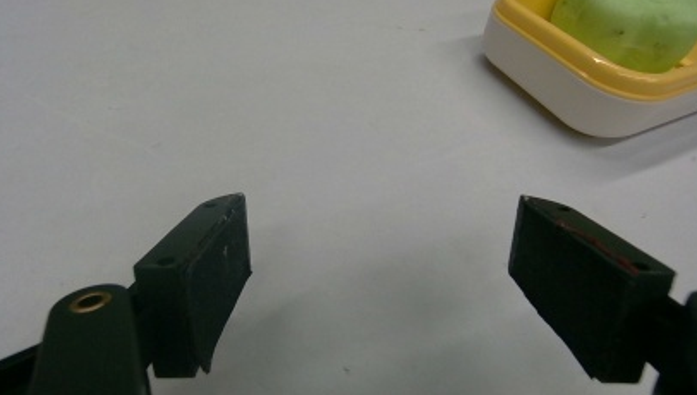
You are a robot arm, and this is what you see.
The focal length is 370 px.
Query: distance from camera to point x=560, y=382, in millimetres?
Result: ~140 millimetres
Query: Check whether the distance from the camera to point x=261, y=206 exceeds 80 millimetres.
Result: Yes
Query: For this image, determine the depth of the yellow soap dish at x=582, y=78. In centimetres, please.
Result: ~21.0 centimetres
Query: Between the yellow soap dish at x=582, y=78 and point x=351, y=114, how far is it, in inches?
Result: ~5.2 inches
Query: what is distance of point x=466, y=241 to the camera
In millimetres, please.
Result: ~175 millimetres
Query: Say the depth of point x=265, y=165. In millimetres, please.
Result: ~190 millimetres
